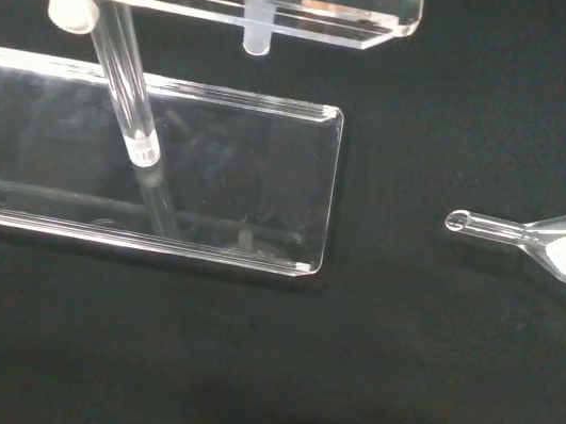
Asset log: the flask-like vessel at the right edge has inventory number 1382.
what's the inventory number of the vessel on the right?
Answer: The vessel on the right has inventory number 1382.
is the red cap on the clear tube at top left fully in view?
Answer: The cap on that tube is white, not red, and it's cut off by the top edge of the photo.
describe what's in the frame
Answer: Clear lab-style plastic or glassware, including a tube with a white cap and a flask-like vessel at the right edge, on a dark surface.
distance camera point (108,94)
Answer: 35.1 centimetres.
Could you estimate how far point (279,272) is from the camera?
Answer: 32.2 centimetres.
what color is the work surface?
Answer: Dark grey, nearly black.
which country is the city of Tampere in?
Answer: Tampere is in Finland.
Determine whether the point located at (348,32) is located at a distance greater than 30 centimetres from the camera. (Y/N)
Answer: N.
